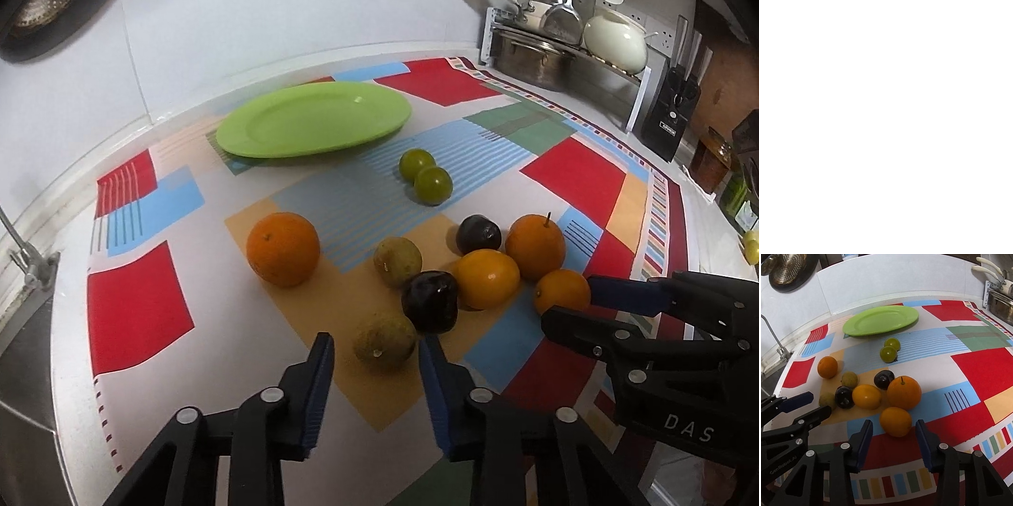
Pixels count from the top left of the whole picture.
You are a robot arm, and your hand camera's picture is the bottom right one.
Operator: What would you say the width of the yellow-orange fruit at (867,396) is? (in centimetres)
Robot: 3.7
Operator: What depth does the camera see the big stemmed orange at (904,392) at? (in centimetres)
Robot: 12.8
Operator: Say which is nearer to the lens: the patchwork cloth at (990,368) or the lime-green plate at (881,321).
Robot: patchwork cloth
